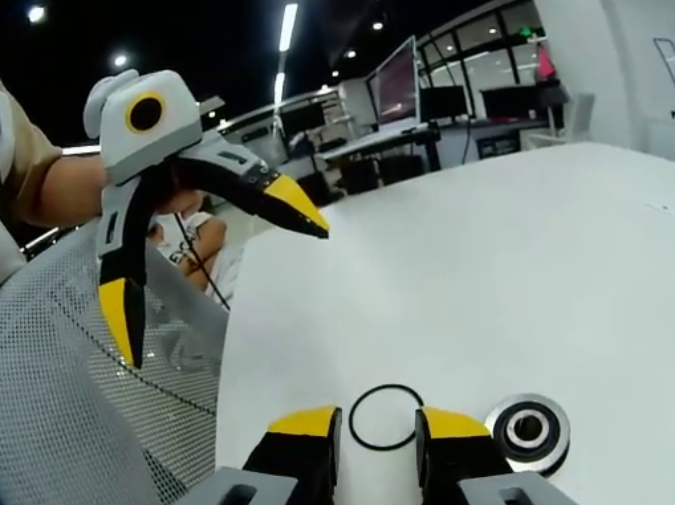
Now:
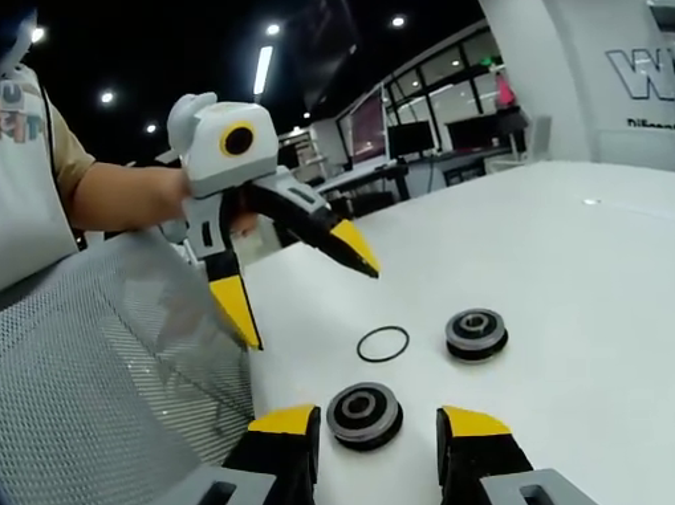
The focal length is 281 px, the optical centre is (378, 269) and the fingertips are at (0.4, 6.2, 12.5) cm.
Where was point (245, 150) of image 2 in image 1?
[156, 123]
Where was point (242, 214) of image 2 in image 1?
[177, 192]
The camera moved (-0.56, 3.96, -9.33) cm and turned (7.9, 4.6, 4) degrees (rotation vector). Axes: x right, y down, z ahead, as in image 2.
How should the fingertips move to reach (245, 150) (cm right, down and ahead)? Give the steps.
In image 1: (156, 123)
Lens distortion: too large to triangulate
Depth ≈ 18.1 cm
Right of the camera ≈ -10.0 cm
Down from the camera ≈ -9.0 cm
From the fingertips = (right, down, depth) - fingertips = (-10.0, -9.0, 18.1) - (0.4, 6.2, 12.5) = (-10.4, -15.2, 5.6) cm
Is that point where the fingertips would close? no
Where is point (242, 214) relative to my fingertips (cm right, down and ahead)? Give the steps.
In image 1: (177, 192)
Lens distortion: too large to triangulate
Depth ≈ 23.3 cm
Right of the camera ≈ -12.5 cm
Down from the camera ≈ -5.1 cm
From the fingertips = (right, down, depth) - fingertips = (-12.5, -5.1, 23.3) - (0.4, 6.2, 12.5) = (-12.9, -11.3, 10.8) cm
Is that point where the fingertips would close? no
